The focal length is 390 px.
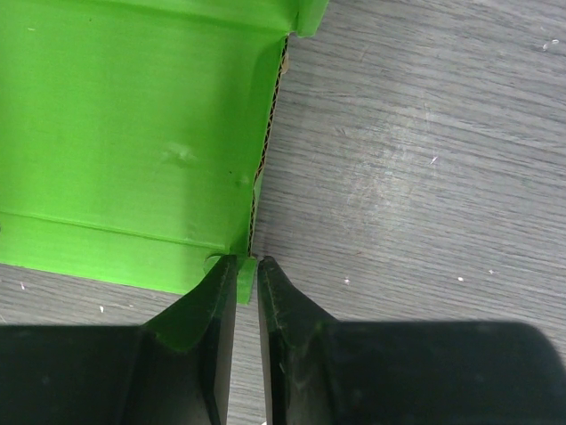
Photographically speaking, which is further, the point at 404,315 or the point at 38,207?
the point at 404,315

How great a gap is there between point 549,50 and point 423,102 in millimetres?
40

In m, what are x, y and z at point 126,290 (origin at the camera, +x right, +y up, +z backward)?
(-0.065, -0.032, -0.156)

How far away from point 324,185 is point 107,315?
0.107 m

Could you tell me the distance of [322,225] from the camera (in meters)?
0.148

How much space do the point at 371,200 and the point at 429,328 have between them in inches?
4.41

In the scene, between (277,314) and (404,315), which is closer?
(277,314)

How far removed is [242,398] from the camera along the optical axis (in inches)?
7.00

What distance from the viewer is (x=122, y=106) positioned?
128 millimetres

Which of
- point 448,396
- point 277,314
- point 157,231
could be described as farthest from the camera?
point 157,231

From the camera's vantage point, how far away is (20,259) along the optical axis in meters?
0.146

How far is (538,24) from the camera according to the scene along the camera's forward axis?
4.96 inches

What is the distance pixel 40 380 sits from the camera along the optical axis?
30 mm

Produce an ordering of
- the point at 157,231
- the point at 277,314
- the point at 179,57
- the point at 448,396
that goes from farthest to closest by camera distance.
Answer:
the point at 157,231 → the point at 179,57 → the point at 277,314 → the point at 448,396

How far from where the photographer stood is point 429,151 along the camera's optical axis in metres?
0.139

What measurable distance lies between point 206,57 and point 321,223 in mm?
71

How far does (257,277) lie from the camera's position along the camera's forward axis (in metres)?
0.152

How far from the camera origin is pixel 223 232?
0.145 m

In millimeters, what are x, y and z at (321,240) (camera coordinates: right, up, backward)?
(15, -11, -150)

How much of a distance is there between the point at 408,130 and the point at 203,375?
10.8cm

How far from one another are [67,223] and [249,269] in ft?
0.239

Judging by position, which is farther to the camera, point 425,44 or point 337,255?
point 337,255

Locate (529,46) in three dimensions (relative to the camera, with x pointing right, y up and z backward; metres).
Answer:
(0.078, 0.052, -0.128)
